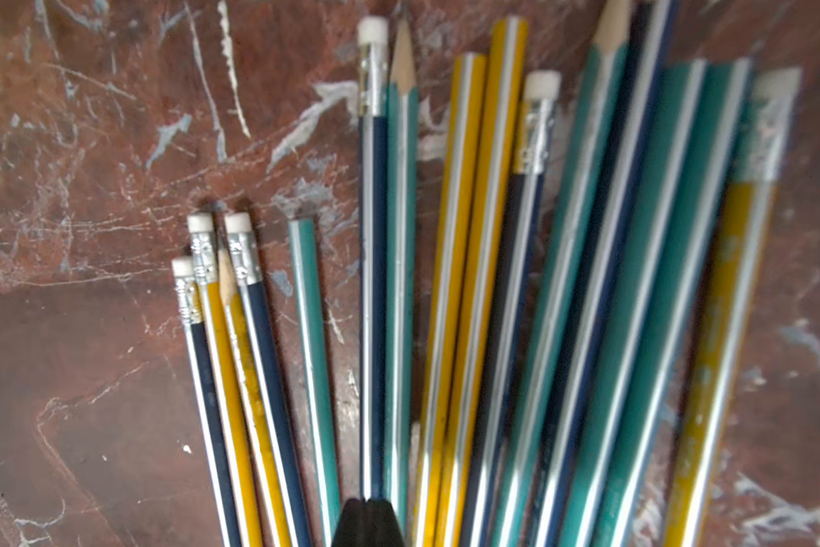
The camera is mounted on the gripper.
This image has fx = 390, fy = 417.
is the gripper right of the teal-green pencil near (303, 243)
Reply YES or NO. YES
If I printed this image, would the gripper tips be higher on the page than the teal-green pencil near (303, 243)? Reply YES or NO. NO
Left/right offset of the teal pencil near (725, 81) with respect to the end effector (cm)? 6.9 to the right
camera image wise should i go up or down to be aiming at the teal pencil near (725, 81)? up
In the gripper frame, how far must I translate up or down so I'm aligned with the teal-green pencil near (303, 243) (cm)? 5.1 up
